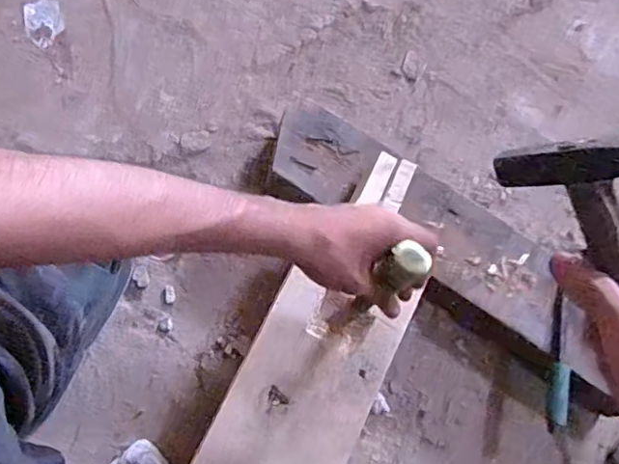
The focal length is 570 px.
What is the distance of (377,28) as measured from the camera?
2.860ft

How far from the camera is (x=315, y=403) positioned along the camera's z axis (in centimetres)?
60.2

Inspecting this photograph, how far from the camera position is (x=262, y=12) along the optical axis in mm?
835

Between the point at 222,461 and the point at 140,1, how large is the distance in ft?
2.084

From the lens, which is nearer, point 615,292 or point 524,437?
point 615,292

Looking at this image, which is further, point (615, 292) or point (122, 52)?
point (122, 52)

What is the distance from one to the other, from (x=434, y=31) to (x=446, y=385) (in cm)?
51.5

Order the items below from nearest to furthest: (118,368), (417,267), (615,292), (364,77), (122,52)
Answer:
(615,292), (417,267), (118,368), (122,52), (364,77)

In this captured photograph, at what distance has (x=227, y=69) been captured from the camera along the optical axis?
804mm

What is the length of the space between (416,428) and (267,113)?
1.510ft

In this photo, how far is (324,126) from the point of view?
0.730 metres

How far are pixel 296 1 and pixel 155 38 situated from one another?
0.222m

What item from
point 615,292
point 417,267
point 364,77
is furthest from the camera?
point 364,77

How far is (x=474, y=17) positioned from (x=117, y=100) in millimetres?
559

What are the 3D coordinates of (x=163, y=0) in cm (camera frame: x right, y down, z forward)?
(-21.6, -34.3, 80.1)

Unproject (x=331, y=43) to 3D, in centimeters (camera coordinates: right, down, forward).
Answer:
(2.9, -28.2, 85.4)

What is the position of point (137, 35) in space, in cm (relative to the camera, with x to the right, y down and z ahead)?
(-24.9, -28.5, 77.9)

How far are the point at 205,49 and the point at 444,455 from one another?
623 millimetres

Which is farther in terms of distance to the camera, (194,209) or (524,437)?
(524,437)

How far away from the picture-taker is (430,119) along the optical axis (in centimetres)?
85.8

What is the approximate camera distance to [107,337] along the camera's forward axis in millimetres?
693

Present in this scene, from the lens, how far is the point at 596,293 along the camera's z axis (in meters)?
0.330

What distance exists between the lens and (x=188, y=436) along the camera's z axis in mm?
687
